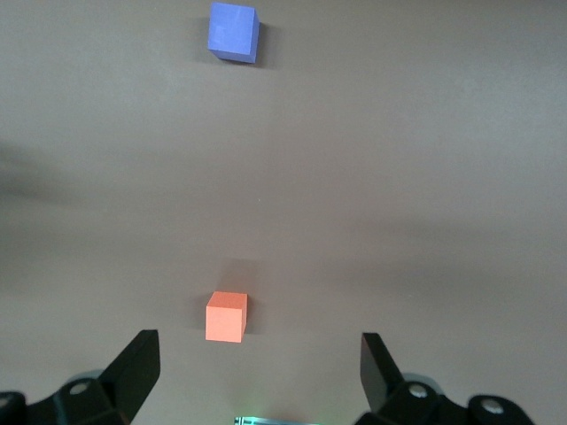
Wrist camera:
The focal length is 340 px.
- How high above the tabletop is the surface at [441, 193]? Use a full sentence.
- Measured up from the tabletop, the surface at [441, 193] is at 0.0 centimetres.
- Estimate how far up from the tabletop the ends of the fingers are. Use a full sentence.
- The fingertips are 42.2 centimetres off the tabletop.
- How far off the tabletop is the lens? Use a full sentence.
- The lens's height over the tabletop is 56.7 centimetres.
